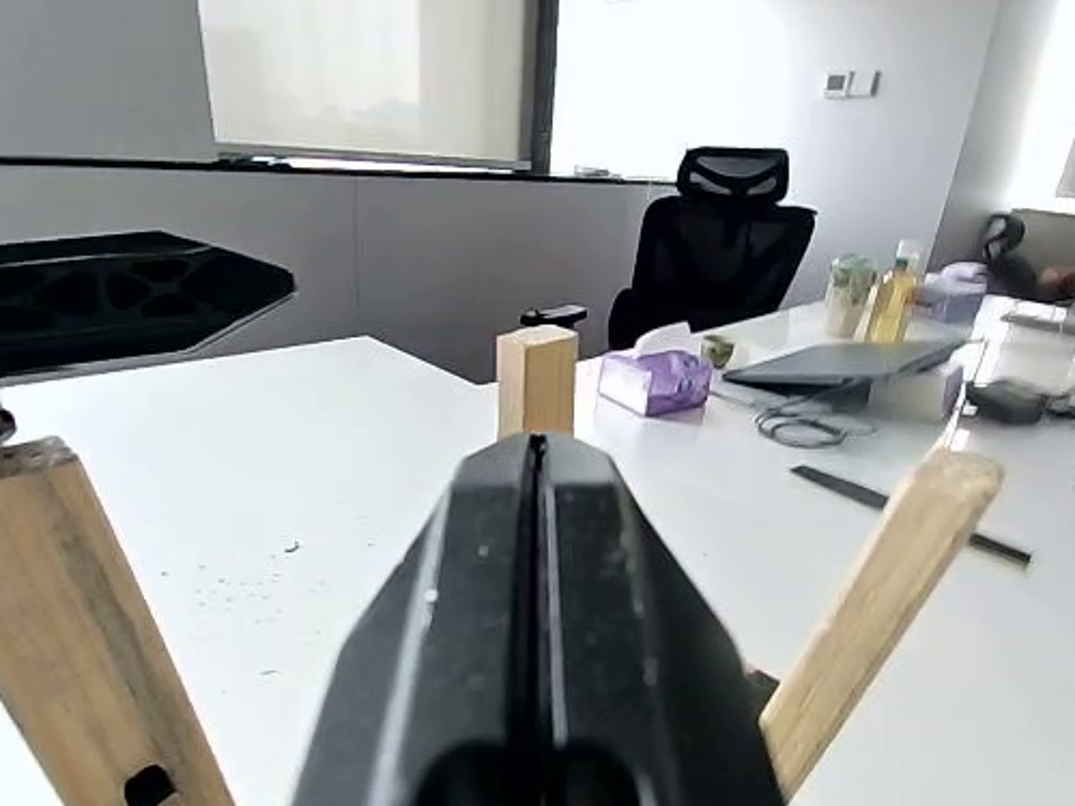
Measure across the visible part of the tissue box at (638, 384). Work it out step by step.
Physical size ~ 14.1 cm
Opposite edges: (598, 386), (708, 381)
Size in pixels = sqrt((708 - 598)**2 + (386 - 381)**2) = 110 px
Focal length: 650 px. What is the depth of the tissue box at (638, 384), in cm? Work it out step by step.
Depth = focal length * physical size / size in pixels = 650 * 14.1 / 110 = 83.3 cm
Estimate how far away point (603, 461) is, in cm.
8.1
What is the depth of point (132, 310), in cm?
13.6
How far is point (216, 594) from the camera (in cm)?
41.8
